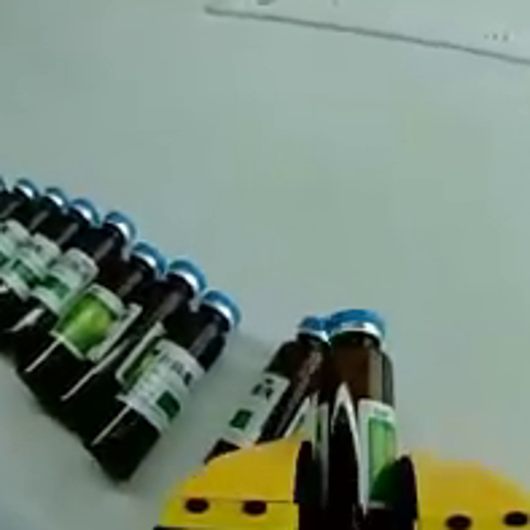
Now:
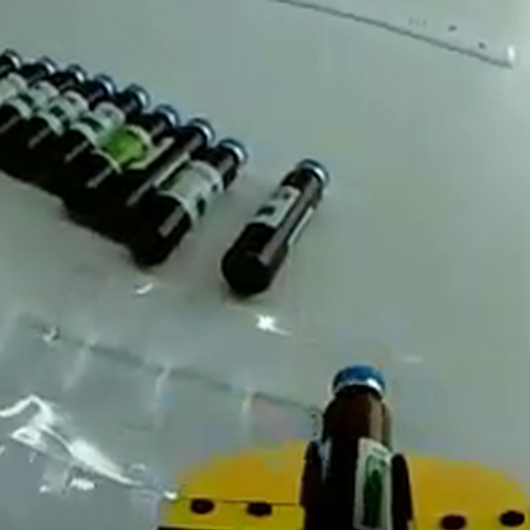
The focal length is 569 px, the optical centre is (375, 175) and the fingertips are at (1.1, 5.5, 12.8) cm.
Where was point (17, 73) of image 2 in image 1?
out of view
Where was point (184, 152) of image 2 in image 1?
[156, 321]
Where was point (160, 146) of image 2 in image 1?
[126, 317]
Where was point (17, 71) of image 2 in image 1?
out of view
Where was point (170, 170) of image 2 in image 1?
[135, 355]
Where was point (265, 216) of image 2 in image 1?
[256, 402]
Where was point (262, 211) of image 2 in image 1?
[256, 391]
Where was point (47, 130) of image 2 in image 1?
[11, 295]
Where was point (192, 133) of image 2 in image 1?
[170, 288]
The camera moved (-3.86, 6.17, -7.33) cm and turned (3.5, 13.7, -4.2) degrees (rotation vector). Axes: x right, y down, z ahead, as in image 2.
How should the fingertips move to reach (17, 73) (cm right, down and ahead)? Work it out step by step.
In image 1: out of view, so can't triangulate
Depth by eye ≈ 23.8 cm
Right of the camera ≈ -17.7 cm
Down from the camera ≈ -5.0 cm
Offset = (right, down, depth) - fingertips = (-17.7, -5.0, 23.8) - (1.1, 5.5, 12.8) = (-18.8, -10.5, 11.0) cm
Between the fingers? no
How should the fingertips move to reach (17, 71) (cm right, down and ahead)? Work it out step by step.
In image 1: out of view, so can't triangulate
Depth by eye ≈ 24.0 cm
Right of the camera ≈ -17.9 cm
Down from the camera ≈ -5.2 cm
Offset = (right, down, depth) - fingertips = (-17.9, -5.2, 24.0) - (1.1, 5.5, 12.8) = (-19.0, -10.7, 11.2) cm
Between the fingers? no
